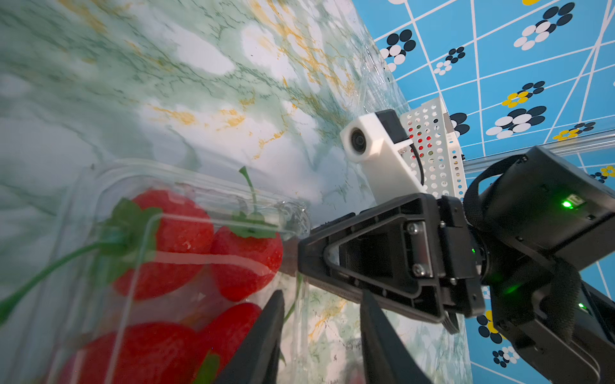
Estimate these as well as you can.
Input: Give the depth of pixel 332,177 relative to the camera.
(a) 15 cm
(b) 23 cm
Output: b
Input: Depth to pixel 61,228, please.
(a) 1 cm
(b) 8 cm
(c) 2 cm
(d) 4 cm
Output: b
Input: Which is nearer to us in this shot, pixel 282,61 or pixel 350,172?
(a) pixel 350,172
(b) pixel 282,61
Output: b
